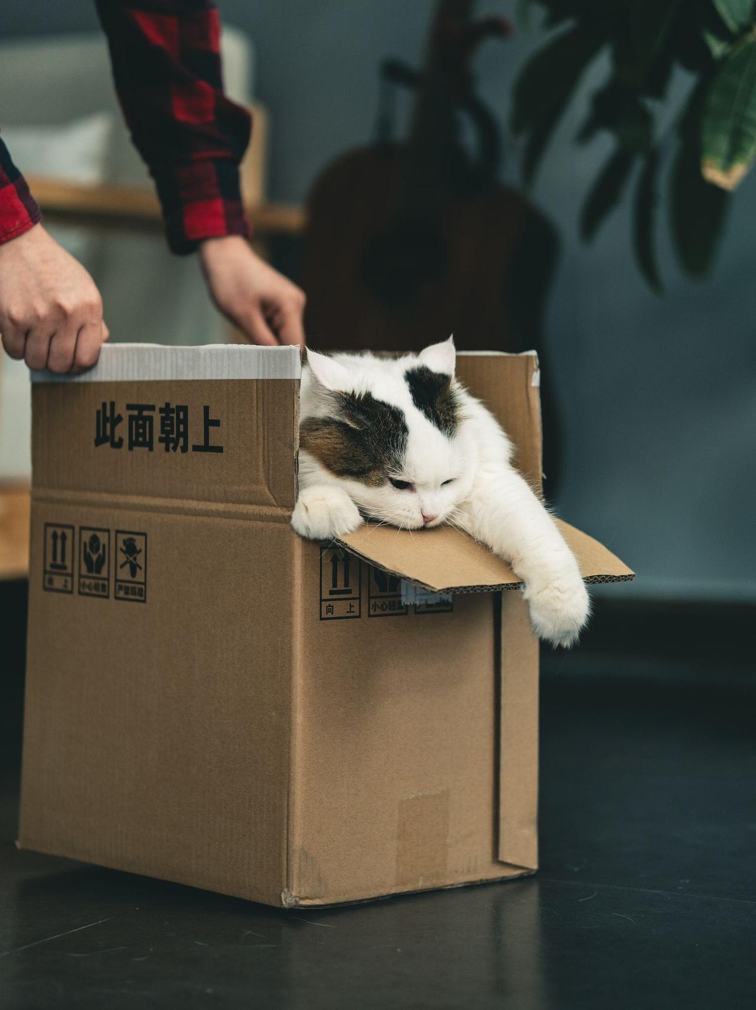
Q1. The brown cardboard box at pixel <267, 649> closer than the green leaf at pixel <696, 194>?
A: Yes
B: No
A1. A

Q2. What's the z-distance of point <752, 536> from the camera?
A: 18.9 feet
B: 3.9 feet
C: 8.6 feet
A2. C

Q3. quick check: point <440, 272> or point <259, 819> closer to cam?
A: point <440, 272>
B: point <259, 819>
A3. B

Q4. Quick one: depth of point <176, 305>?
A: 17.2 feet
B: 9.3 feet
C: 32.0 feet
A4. B

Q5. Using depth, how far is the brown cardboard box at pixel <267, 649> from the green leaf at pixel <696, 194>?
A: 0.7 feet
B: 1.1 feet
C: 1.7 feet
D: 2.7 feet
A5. D

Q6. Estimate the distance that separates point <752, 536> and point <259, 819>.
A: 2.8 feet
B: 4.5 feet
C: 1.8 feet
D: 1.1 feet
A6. B

